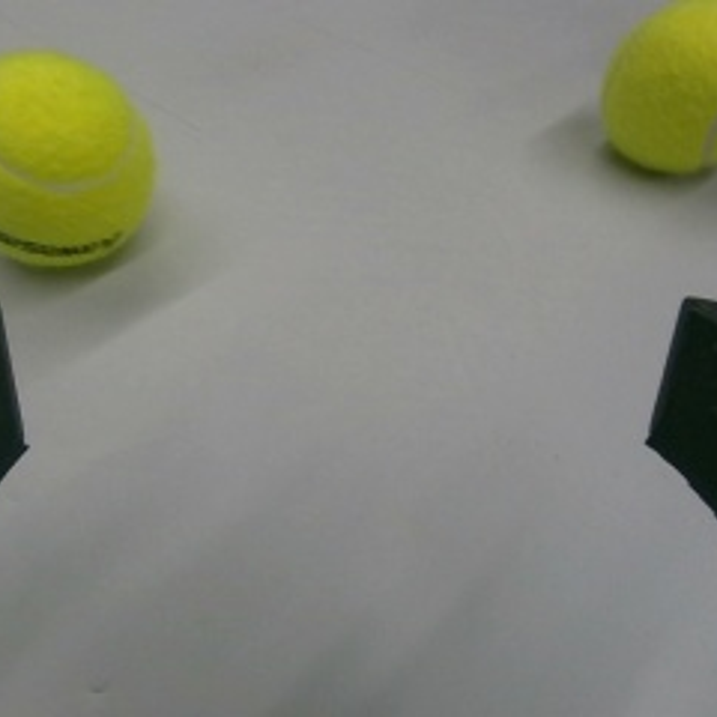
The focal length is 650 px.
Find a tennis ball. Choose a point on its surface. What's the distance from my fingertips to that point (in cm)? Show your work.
Where the fingertips would meet: at (336, 330), depth ~ 10.8 cm
Tennis ball: at (40, 135), depth ~ 18.6 cm
Ahead = object depth - fingertip depth = 18.6 - 10.8 = 7.8 cm
Right of the fingertips ~ -8.2 cm
Down from the fingertips ~ -6.0 cm
Straight-line distance = sqrt(ahead**2 + right**2 + down**2) = sqrt(7.8**2 + (-8.2)**2 + (-6.0)**2) = 12.8 cm
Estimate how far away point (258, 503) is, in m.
0.173
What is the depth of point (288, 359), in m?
0.207
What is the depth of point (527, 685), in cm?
14.5
